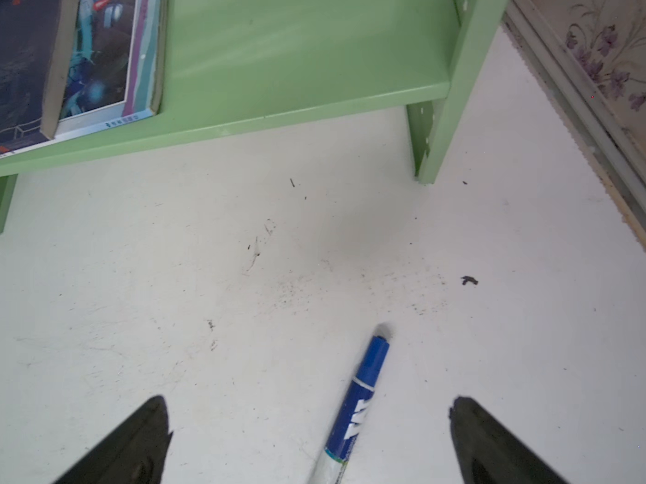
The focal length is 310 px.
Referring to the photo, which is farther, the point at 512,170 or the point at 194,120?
the point at 512,170

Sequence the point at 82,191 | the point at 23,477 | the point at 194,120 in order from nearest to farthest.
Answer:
the point at 194,120 → the point at 23,477 → the point at 82,191

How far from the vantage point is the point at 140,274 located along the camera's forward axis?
309 mm

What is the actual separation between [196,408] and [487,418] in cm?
25.4

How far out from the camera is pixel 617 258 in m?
0.248

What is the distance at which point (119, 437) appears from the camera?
73 mm

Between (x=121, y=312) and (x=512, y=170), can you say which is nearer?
(x=512, y=170)

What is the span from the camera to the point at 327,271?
280 millimetres

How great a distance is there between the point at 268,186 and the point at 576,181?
267 millimetres

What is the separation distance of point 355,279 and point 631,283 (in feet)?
0.657

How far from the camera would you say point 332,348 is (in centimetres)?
26.2

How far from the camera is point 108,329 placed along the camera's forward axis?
299 mm

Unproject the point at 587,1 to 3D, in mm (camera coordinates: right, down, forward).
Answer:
(261, -226, 320)

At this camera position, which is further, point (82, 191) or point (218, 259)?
point (82, 191)

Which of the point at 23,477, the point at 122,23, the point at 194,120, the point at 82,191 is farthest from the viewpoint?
the point at 82,191

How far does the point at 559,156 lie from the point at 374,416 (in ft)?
0.828

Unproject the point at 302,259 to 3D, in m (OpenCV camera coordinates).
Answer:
(-0.020, 0.015, 0.286)

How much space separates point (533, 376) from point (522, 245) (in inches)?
3.65

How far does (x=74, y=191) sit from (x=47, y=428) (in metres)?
0.234

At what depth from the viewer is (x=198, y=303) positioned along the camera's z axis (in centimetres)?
29.1

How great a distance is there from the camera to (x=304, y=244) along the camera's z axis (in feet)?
0.950

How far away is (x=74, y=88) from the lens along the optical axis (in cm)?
20.3

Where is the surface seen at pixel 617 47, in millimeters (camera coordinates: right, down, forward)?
(276, -173, 305)
